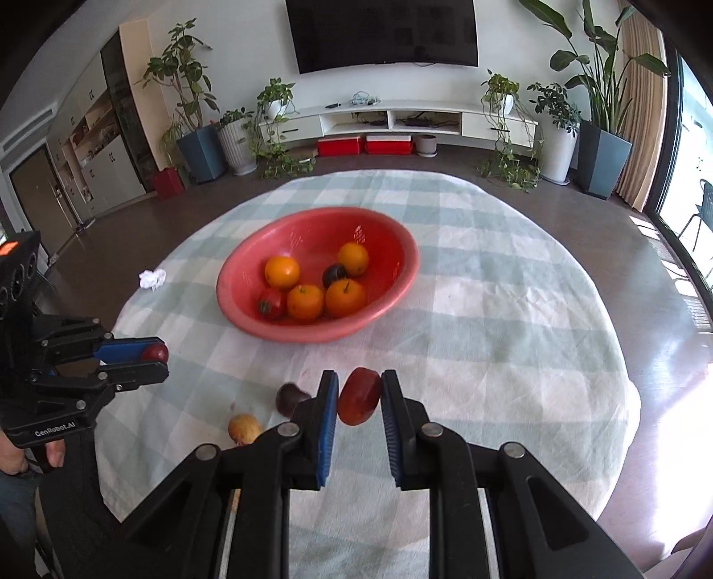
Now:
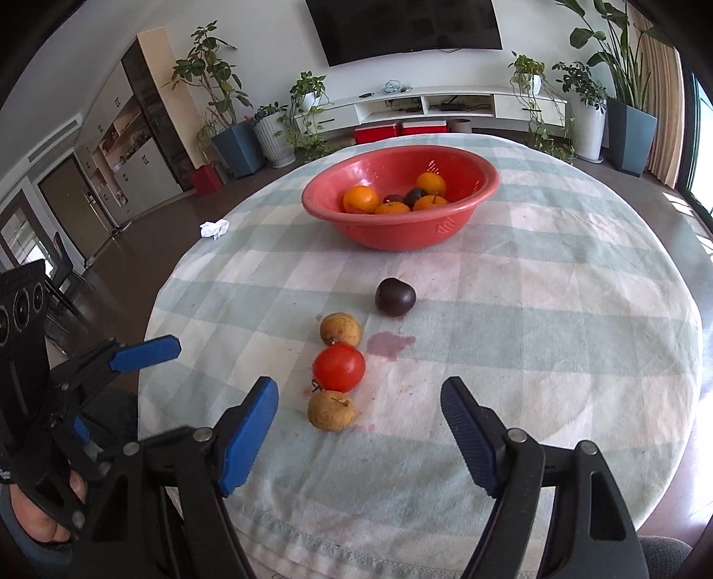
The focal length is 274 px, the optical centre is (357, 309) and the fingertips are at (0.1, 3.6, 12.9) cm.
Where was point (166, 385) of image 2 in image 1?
[117, 445]
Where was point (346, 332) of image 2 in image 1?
[247, 436]
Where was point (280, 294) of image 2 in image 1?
[203, 373]
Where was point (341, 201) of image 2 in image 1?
[262, 271]
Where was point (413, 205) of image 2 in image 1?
[326, 290]
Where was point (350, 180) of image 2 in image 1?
[272, 248]
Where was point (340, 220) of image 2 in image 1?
[242, 327]
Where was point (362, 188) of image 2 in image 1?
[283, 259]
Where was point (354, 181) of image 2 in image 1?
[277, 248]
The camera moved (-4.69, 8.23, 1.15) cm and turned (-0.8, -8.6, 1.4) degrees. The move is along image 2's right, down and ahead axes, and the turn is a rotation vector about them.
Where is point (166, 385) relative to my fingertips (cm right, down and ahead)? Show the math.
In image 1: (117, 445)
Lens distortion: too large to triangulate
Estimated depth ≈ 21.5 cm
Right of the camera ≈ -18.9 cm
Down from the camera ≈ 7.5 cm
From the fingertips = (right, down, depth) − fingertips = (-18.9, 7.5, 21.5) − (0.1, 3.6, 12.9) = (-19.0, 3.9, 8.6) cm
Would closing now pinch that exact spot? no
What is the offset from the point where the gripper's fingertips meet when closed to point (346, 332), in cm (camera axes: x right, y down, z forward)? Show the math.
In image 1: (247, 436)
Lens distortion: too large to triangulate
Estimated depth ≈ 18.3 cm
Right of the camera = (x − centre x) × depth / focal length = (346 − 357) × 18.3 / 274 = -0.7 cm
Down from the camera = (y − centre y) × depth / focal length = (332 − 309) × 18.3 / 274 = 1.5 cm
From the fingertips = (right, down, depth) − fingertips = (-0.7, 1.5, 18.3) − (0.1, 3.6, 12.9) = (-0.8, -2.1, 5.4) cm
Would closing now pinch that exact spot? no
